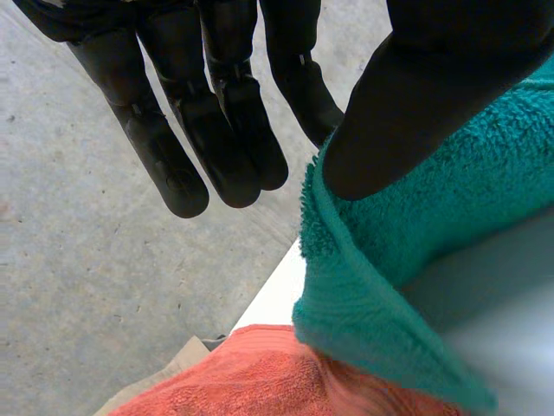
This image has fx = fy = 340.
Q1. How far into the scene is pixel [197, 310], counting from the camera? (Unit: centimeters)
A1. 58.7 cm

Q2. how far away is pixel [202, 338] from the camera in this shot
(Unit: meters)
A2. 0.582 m

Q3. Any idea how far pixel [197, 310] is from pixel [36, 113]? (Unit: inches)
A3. 16.3 in

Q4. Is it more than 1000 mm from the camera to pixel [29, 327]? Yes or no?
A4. No

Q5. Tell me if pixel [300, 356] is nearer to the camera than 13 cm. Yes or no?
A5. No

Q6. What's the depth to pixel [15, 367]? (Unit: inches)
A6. 19.4 in

